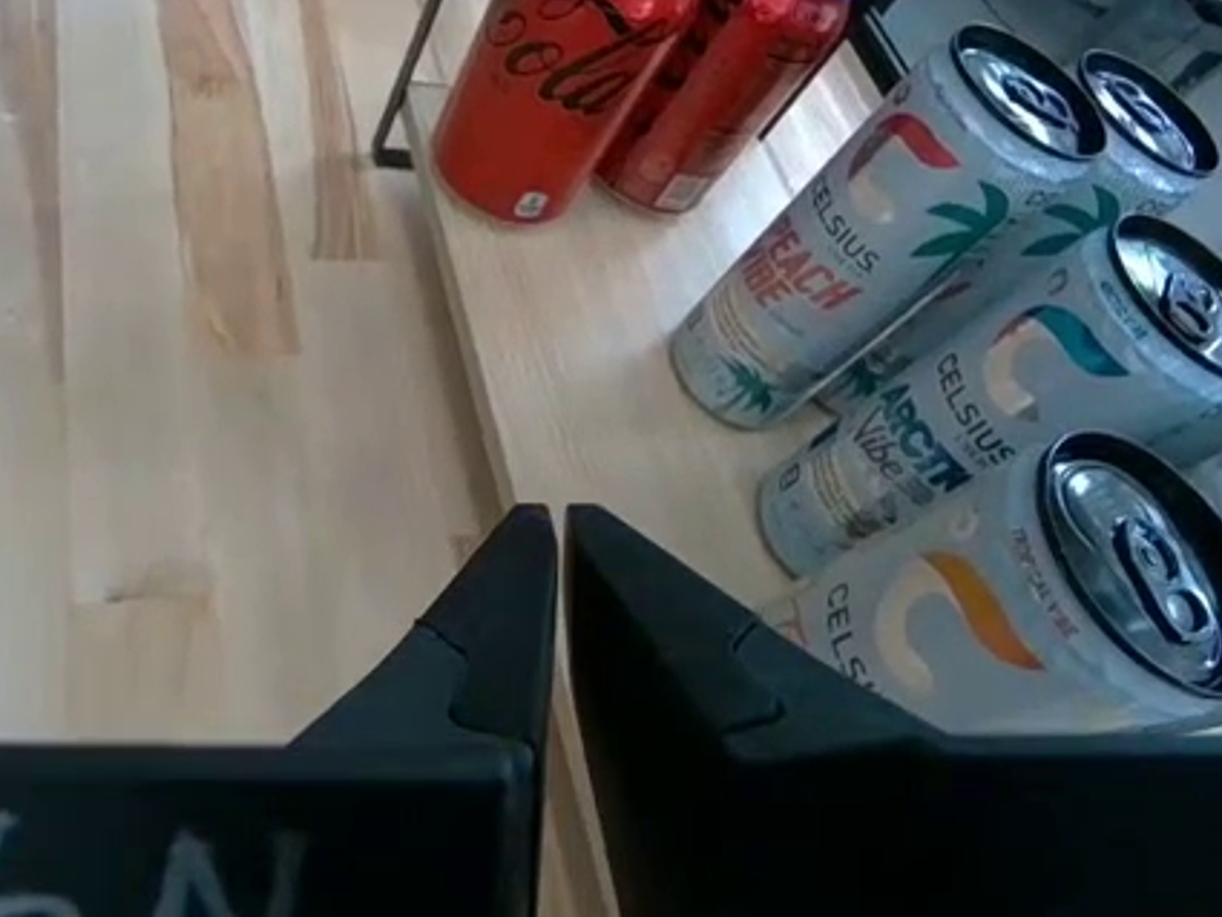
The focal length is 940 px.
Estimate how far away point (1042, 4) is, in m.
3.205
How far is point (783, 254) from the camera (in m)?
0.317
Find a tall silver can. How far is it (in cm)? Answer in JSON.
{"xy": [981, 139], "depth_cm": 25.7}
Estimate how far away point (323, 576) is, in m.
0.326
